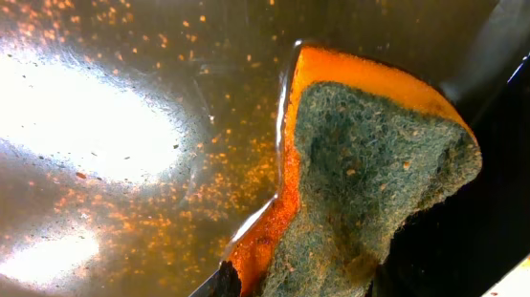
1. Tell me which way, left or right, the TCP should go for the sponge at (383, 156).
right
